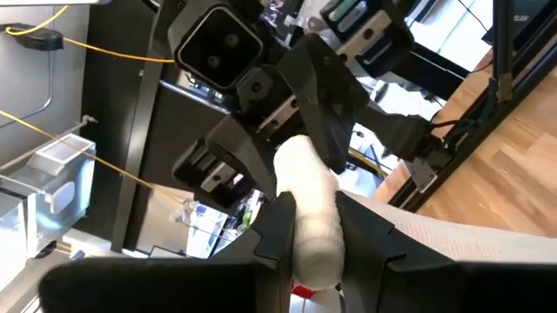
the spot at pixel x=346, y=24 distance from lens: 17.1 centimetres
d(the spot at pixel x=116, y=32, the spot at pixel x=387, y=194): 350.3 centimetres
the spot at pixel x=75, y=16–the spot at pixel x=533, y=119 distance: 380.1 centimetres
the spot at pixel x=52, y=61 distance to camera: 285.0 centimetres
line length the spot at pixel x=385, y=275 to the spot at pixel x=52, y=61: 380.0 centimetres
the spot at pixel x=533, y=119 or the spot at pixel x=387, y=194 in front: The spot at pixel x=533, y=119
